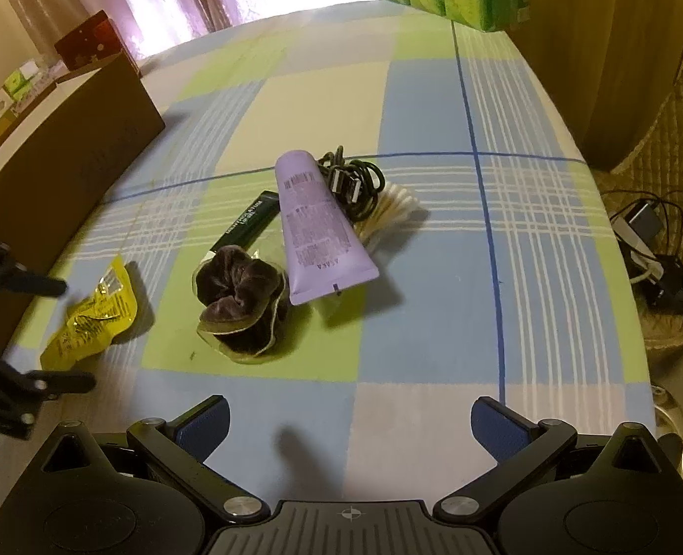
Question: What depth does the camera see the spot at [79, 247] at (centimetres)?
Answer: Approximately 31.8 cm

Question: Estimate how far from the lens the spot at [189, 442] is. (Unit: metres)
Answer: Approximately 0.087 m

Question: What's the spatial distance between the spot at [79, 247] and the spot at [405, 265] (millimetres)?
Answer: Approximately 329 mm

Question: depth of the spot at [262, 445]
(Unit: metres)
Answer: Approximately 0.184 m

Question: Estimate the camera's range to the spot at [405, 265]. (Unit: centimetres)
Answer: Approximately 22.5 cm

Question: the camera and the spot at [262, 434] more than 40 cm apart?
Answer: No

